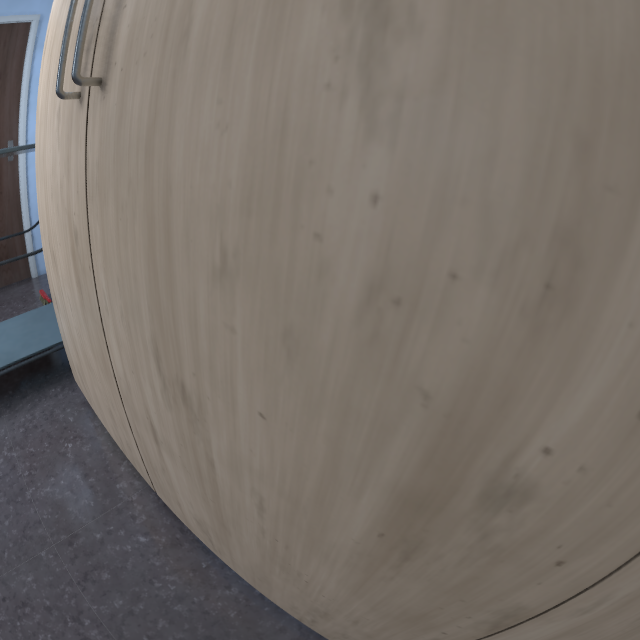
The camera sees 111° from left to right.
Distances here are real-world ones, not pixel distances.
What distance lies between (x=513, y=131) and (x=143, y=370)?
462mm

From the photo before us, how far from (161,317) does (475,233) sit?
298mm

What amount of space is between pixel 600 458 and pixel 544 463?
3.1cm

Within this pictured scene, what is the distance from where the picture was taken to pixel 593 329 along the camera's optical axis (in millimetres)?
104

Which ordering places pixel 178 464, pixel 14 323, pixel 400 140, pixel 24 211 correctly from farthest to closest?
pixel 24 211 > pixel 14 323 > pixel 178 464 > pixel 400 140

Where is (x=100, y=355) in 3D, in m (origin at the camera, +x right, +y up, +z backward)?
(-0.437, -0.071, -0.555)

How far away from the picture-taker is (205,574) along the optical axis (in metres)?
0.63

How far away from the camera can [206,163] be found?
0.20 m

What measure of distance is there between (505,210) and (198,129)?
0.667 feet

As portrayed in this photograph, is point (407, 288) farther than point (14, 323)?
No

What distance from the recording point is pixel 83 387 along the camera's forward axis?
89.8 cm

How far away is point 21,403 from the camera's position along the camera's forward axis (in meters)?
0.93

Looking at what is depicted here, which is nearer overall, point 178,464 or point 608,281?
point 608,281

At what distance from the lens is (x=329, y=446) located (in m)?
0.22

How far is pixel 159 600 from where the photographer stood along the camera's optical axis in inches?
21.03

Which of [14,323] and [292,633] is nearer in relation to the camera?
[292,633]

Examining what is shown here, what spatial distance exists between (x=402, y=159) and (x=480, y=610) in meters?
0.35

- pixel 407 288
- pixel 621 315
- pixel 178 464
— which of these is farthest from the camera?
pixel 178 464

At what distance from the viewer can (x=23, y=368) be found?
3.607 feet

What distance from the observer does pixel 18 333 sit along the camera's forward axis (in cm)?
101.6

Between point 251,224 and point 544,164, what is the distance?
0.534 ft

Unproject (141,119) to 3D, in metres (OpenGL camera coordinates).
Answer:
(-0.166, 0.187, -0.236)

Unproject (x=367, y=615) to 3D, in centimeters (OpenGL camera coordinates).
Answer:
(6.2, -38.6, -30.6)
